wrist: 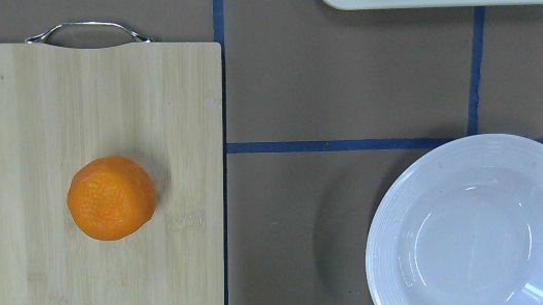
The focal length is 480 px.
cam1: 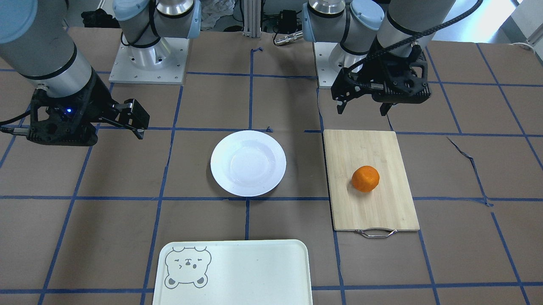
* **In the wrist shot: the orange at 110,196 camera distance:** 0.39 m
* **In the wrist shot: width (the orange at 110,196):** 0.07 m
